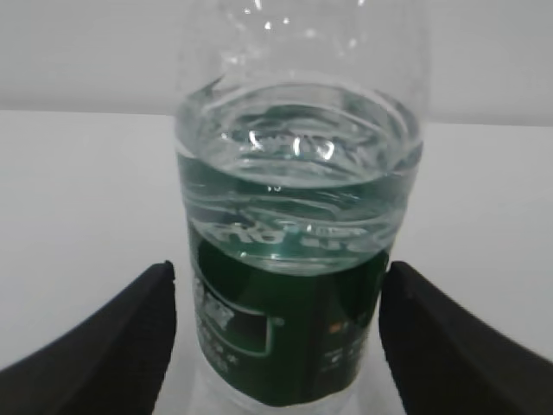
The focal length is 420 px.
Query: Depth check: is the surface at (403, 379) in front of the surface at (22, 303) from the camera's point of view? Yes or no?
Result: yes
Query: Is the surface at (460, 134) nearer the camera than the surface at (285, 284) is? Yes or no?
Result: no
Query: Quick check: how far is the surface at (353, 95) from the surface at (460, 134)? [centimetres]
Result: about 8.8 centimeters
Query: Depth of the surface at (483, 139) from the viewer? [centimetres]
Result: about 32.3 centimeters
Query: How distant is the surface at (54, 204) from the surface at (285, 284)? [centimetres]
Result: about 18.5 centimeters
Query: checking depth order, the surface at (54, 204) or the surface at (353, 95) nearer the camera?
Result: the surface at (54, 204)
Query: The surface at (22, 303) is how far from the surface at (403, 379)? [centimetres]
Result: about 15.6 centimeters
